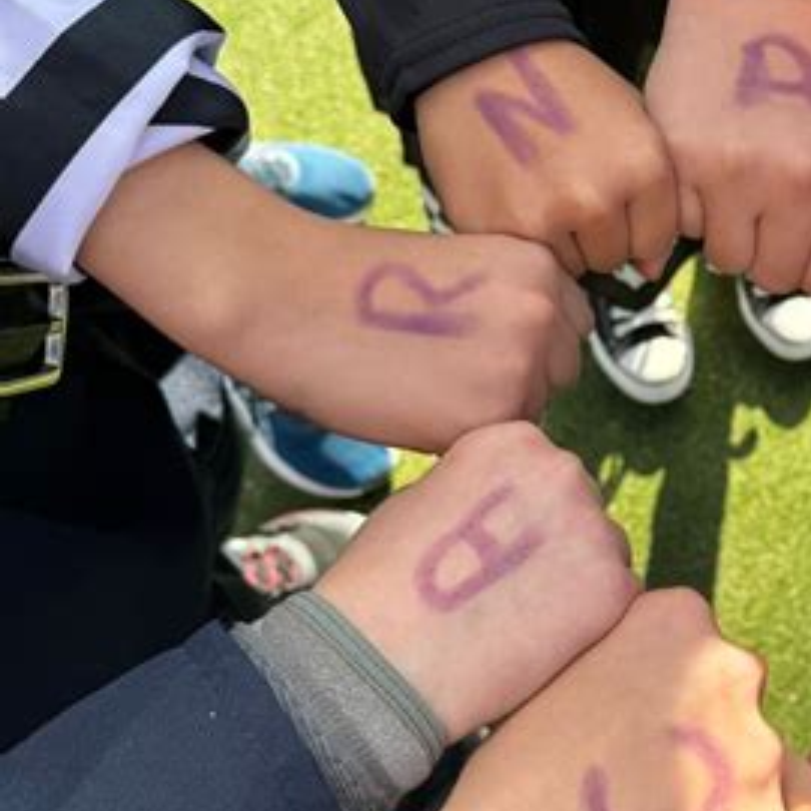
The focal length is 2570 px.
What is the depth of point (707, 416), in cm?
170.0
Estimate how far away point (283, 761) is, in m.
1.050
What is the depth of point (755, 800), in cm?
110.9
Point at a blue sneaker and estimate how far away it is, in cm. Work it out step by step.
Location: (307, 449)
Endpoints: (223, 388), (382, 485)
Size in pixels = √((382 − 223)² + (485 − 388)²) = 186 px
Physical size ≈ 11.9 cm
Depth = focal length × physical size / size in pixels = 2570 × 11.9 / 186 = 164.4 cm
